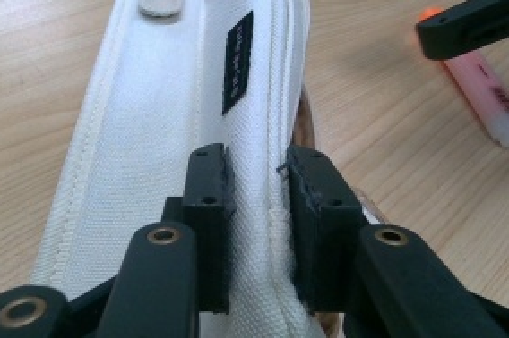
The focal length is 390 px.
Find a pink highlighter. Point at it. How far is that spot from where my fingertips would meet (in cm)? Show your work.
Where the fingertips would meet: at (266, 191), depth ~ 11.2 cm
Pink highlighter: at (490, 99), depth ~ 24.6 cm
Ahead = object depth - fingertip depth = 24.6 - 11.2 = 13.4 cm
Right of the fingertips ~ 15.5 cm
Down from the fingertips ~ -5.6 cm
Straight-line distance = sqrt(ahead**2 + right**2 + down**2) = sqrt(13.4**2 + 15.5**2 + (-5.6)**2) = 21.2 cm
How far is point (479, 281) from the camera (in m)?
0.190
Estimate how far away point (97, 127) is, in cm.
18.9
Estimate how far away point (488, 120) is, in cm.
24.5
